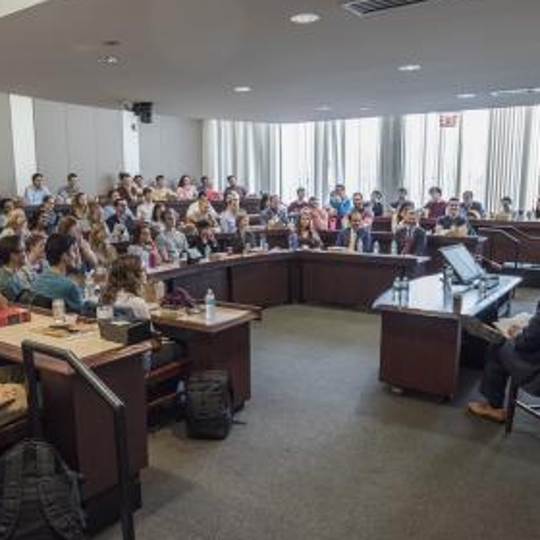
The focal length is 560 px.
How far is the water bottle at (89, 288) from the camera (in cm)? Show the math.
Edges: (91, 272), (88, 300)
True size ≈ 23.0 cm
Size in pixels = √((91 − 88)² + (300 − 272)²) = 28 px
Distance = focal length × true size ÷ size in pixels = 560 × 23.0 ÷ 28 = 460.0 cm
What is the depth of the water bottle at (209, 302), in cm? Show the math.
Edges: (209, 287), (210, 321)
True size ≈ 23.1 cm
Size in pixels = √((210 − 209)² + (321 − 287)²) = 34 px
Distance = focal length × true size ÷ size in pixels = 560 × 23.1 ÷ 34 = 380.5 cm
